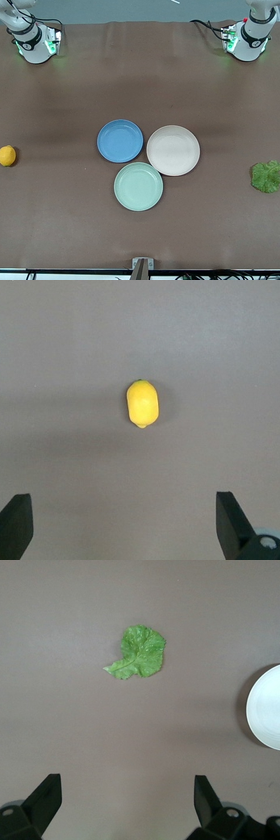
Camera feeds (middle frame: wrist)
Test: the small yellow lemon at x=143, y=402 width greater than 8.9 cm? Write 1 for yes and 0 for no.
0
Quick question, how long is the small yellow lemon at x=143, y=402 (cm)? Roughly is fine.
Roughly 9 cm
